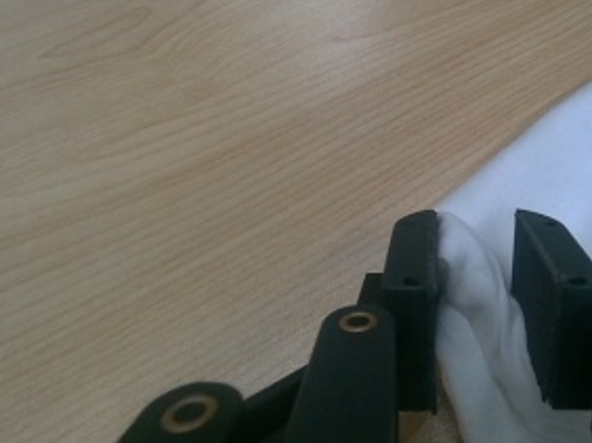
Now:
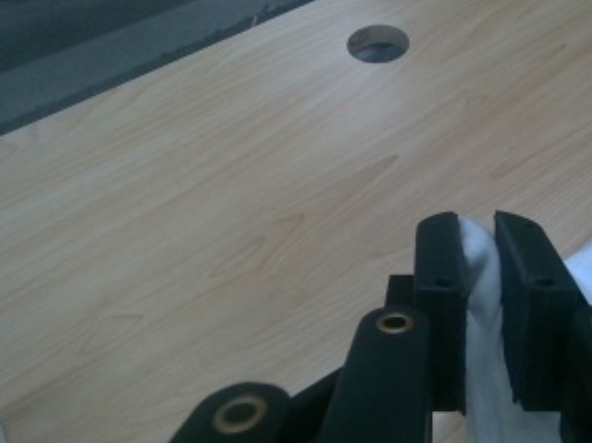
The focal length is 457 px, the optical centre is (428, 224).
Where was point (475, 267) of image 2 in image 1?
moved
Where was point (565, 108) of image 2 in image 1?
out of view
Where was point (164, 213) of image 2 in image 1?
out of view
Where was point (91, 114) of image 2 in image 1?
out of view
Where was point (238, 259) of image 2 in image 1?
[100, 36]
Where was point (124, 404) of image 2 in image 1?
out of view
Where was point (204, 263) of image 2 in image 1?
[38, 38]
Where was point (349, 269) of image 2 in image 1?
[291, 56]
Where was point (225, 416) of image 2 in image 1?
on the gripper
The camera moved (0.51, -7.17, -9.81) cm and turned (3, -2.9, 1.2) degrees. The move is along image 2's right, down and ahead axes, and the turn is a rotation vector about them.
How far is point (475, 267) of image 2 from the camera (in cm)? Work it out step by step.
Same point in image 1: it moved, so can't triangulate
Estimated depth ≈ 10.4 cm
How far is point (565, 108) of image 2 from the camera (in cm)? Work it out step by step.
Same point in image 1: out of view, so can't triangulate
Estimated depth ≈ 32.4 cm
